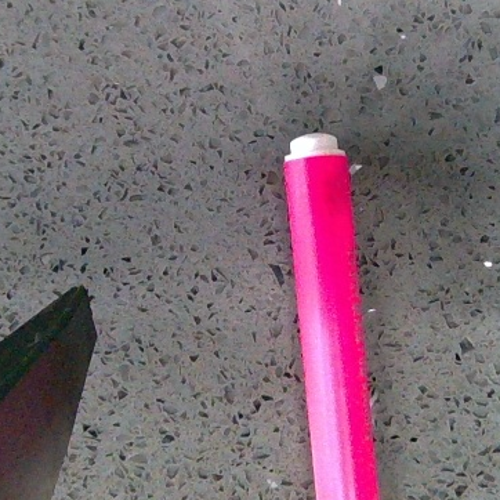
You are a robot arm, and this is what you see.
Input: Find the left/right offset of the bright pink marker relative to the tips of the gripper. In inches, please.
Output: For the bright pink marker: 0.3 inches right.
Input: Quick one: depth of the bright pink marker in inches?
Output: 5.0 inches, roughly.
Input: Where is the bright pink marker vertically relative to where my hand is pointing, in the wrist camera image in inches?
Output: A correction of 0.9 inches down.
